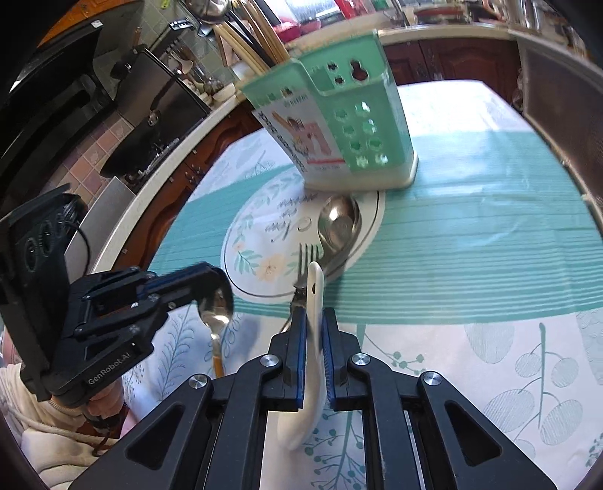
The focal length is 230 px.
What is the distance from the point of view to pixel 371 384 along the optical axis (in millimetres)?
64

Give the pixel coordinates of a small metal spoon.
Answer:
(217, 305)

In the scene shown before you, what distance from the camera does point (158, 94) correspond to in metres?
0.618

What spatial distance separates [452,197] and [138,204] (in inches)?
25.13

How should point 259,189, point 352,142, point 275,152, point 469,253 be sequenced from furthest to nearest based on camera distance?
point 275,152 → point 259,189 → point 352,142 → point 469,253

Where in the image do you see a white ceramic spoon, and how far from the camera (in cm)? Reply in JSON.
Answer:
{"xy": [313, 358], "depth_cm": 11.0}

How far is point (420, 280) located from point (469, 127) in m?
0.240

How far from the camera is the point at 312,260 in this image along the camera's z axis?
210mm

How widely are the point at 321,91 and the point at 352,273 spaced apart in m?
0.151

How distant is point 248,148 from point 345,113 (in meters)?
0.416

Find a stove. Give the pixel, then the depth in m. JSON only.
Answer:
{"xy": [151, 124], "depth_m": 0.619}

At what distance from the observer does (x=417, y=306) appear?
145mm

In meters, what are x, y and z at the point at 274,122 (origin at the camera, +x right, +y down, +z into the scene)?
(-0.035, -0.133, 0.196)

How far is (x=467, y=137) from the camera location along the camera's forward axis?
208 mm

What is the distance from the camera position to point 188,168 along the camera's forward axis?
59.8 cm

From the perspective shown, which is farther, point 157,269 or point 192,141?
point 192,141

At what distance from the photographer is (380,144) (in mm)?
179

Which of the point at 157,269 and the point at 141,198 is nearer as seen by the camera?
the point at 157,269

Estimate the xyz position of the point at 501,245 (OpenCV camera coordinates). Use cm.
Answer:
(14.5, -1.0, 13.2)

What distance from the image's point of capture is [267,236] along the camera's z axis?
0.263 meters
